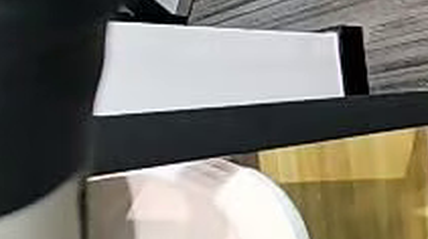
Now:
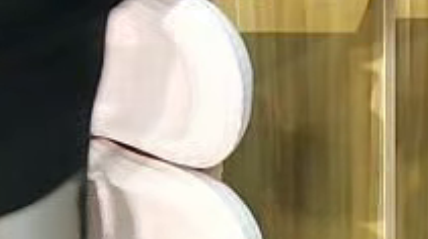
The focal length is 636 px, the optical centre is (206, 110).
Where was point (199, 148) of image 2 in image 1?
out of view
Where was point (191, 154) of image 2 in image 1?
out of view
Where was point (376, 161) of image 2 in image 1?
out of view
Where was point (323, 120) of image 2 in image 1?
out of view
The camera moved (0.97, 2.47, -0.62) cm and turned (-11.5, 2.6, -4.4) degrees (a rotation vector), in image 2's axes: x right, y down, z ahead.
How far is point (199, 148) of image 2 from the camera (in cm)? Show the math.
Match in image 1: out of view, so can't triangulate
Depth ~ 35.3 cm
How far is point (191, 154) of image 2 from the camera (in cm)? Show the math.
Match in image 1: out of view, so can't triangulate
Depth ~ 35.9 cm
